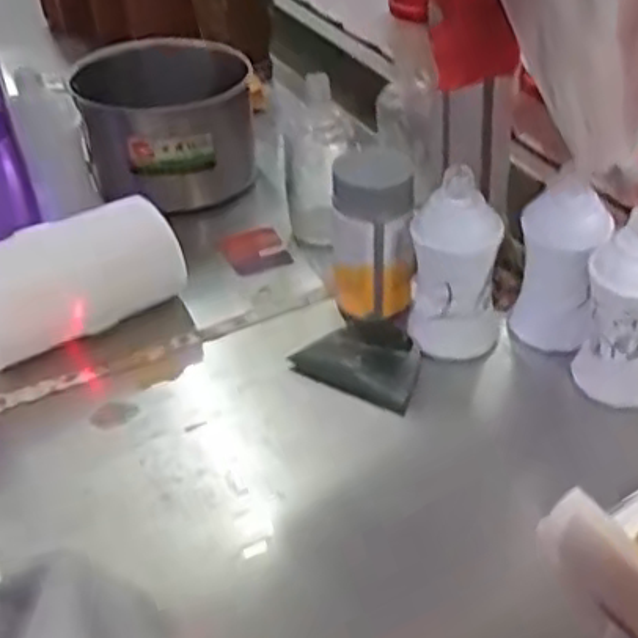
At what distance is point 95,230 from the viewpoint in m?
0.600

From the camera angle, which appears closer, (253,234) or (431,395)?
(431,395)

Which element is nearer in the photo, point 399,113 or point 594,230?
point 594,230

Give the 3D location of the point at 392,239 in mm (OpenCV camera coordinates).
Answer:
(47, -50, 553)

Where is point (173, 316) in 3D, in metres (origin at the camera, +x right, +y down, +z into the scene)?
(-0.098, -0.002, 0.616)

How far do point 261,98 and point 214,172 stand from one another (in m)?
0.193

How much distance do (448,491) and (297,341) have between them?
0.489 feet

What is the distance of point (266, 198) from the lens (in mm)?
755

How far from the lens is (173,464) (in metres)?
0.505

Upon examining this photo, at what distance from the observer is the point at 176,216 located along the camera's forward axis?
0.727 meters

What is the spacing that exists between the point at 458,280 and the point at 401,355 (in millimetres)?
60

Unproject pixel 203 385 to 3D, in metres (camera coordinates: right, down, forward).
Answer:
(-0.071, 0.042, 0.559)

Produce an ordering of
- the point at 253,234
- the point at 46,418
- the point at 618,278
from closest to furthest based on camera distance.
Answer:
1. the point at 618,278
2. the point at 46,418
3. the point at 253,234

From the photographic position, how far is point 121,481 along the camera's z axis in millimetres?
500

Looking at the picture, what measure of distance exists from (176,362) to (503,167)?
26.0 cm

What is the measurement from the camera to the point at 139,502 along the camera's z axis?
0.487 metres

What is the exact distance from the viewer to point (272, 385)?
0.561m

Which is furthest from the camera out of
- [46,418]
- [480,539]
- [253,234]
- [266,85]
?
[266,85]

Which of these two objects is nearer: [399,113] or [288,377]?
[288,377]

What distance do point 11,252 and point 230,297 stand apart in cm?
14.0

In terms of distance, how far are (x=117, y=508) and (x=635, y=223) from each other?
321mm

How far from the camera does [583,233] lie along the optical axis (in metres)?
0.518

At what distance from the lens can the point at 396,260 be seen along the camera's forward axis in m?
0.567
